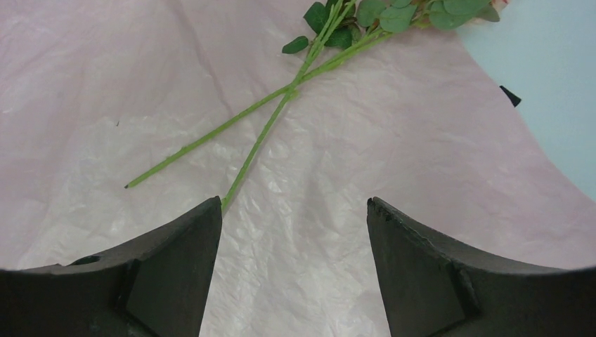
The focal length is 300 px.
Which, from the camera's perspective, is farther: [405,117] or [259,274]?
[405,117]

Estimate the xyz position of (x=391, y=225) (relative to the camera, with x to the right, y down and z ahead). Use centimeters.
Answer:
(3.5, 2.0, 11.1)

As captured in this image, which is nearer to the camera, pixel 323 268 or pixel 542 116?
pixel 323 268

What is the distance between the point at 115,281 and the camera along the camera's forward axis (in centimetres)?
6.2

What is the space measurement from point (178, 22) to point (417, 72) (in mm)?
261

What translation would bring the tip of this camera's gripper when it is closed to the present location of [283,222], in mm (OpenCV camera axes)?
(-11, 33, 141)

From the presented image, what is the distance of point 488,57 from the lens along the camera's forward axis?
34.4 centimetres

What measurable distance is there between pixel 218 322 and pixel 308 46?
0.938 ft

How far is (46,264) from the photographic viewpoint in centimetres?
26.6

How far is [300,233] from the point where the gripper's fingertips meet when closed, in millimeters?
147

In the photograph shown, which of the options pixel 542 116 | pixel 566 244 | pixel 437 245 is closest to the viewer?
pixel 437 245

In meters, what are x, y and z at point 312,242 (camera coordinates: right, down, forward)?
(0.015, 0.069, 0.288)

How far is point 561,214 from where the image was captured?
274 mm

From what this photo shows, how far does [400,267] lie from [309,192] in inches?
7.71

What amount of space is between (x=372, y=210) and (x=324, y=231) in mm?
155

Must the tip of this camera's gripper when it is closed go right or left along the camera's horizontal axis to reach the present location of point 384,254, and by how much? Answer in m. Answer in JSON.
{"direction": "right", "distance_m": 0.036}

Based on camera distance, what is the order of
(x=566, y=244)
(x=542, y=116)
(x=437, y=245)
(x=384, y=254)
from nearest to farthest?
(x=437, y=245) → (x=384, y=254) → (x=566, y=244) → (x=542, y=116)

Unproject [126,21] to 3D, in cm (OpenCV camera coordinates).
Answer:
(-17.5, -15.3, 31.0)

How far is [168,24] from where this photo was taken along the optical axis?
1.031 feet

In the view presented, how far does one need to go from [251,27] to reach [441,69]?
0.21 metres

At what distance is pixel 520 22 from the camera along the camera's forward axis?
35.7 cm

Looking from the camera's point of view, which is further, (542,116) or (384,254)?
(542,116)

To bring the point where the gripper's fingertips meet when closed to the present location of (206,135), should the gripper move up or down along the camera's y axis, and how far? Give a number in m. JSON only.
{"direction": "up", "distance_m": 0.051}

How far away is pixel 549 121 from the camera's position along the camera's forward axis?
0.34 metres

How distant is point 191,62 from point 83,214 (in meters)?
0.18

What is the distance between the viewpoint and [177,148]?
11.57 inches

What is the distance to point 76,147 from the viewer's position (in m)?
0.28
